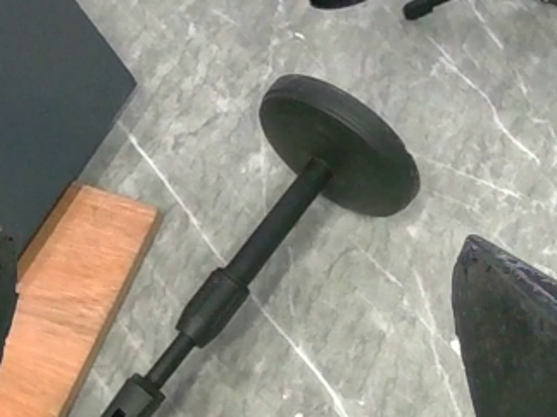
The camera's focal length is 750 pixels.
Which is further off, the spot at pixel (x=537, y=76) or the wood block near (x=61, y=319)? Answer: The spot at pixel (x=537, y=76).
